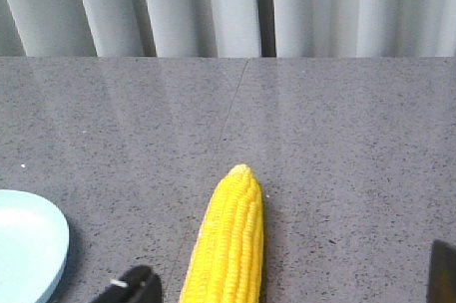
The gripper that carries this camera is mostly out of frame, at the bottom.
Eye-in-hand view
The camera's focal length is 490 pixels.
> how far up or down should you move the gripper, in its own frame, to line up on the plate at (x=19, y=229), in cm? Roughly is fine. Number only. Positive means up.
-13
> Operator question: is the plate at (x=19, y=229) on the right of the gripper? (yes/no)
No.
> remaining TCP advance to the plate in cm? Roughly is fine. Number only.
27
